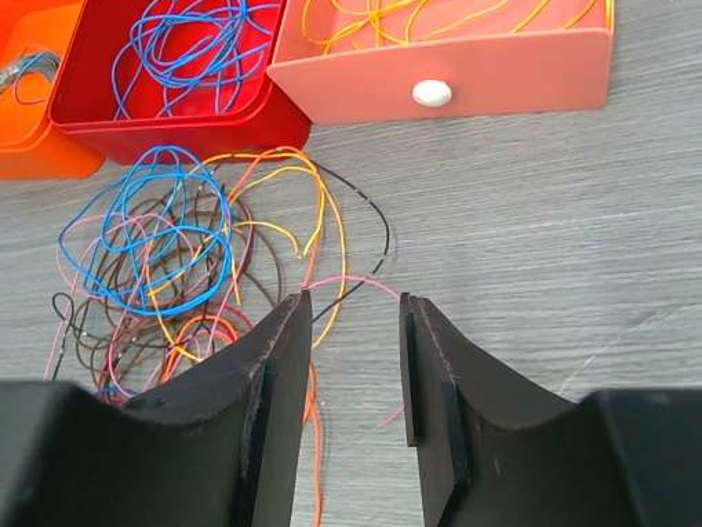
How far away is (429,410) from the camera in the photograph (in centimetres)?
10.0

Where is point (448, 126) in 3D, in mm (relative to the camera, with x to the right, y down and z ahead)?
(60, -84, 326)

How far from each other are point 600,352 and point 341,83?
0.20m

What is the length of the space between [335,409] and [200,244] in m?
0.15

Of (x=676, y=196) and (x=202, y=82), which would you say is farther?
(x=202, y=82)

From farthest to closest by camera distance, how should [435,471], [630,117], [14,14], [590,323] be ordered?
[14,14] → [630,117] → [590,323] → [435,471]

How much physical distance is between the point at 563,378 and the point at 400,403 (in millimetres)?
85

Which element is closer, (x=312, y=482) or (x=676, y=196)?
(x=676, y=196)

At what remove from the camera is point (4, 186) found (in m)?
0.48

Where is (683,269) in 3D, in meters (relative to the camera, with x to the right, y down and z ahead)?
(0.161, 0.003, 0.256)

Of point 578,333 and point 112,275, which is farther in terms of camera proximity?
point 112,275

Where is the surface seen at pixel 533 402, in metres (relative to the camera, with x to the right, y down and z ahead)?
(0.026, 0.020, 0.077)

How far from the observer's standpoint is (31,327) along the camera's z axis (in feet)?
1.36

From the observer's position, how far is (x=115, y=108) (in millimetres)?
436

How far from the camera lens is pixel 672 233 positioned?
0.26 m

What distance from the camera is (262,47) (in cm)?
39.8

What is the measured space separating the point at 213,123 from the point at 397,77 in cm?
11.7

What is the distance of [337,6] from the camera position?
0.37 metres

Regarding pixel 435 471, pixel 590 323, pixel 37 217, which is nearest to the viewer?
pixel 435 471

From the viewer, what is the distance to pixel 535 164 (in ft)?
0.98

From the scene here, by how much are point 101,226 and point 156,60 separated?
145mm

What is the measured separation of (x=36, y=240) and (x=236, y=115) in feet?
0.77

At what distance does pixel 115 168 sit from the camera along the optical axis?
430 millimetres
